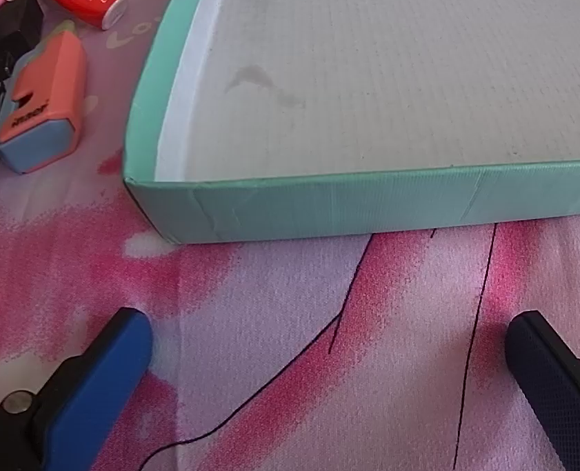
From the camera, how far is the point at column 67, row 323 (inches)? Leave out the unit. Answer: 4.4
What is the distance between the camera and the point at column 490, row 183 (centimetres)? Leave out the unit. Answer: 9.2
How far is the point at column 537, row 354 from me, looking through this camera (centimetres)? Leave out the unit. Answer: 8.3
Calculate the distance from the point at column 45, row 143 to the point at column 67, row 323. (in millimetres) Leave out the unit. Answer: 68
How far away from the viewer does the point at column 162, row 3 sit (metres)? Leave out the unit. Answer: 0.194
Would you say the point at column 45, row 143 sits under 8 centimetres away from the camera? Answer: no
